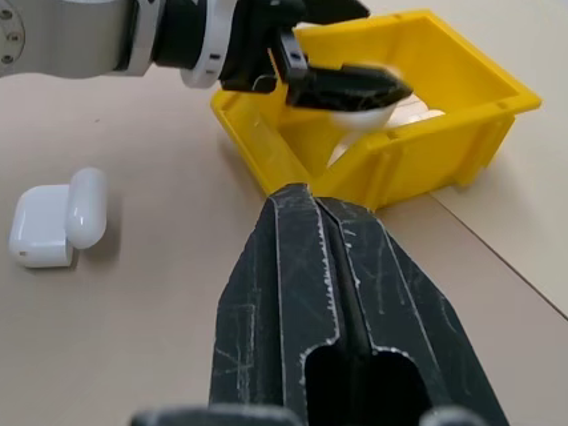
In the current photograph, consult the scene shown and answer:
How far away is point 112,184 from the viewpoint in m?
0.321

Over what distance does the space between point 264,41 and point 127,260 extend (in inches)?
5.45

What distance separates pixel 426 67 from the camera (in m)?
0.392

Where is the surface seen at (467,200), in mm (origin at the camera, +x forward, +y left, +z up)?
(347, -121, 9)

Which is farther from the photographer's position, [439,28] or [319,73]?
[439,28]

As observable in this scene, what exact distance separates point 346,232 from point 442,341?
2.0 centimetres

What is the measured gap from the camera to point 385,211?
33.4cm

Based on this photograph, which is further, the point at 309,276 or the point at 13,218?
the point at 13,218

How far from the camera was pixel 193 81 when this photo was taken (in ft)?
0.900

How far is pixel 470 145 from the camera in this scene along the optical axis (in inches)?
13.63

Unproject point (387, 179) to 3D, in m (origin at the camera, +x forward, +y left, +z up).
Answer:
(0.313, -0.061, 0.020)

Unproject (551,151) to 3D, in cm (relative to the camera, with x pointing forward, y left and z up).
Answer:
(38.9, -19.8, 4.6)

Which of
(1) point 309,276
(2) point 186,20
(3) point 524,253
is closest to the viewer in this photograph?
(1) point 309,276

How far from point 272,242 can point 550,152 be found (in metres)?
0.375

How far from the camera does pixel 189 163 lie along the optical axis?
0.339 m

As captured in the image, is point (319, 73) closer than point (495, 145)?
Yes

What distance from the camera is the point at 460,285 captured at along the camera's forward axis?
0.304 metres

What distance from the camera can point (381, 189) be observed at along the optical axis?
1.041 ft

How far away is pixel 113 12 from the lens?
0.747 ft

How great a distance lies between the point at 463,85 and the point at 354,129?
10.1 centimetres

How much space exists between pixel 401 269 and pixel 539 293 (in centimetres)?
27.3

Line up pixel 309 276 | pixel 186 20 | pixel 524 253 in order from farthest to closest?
pixel 524 253 > pixel 186 20 > pixel 309 276

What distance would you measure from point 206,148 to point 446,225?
0.534 feet
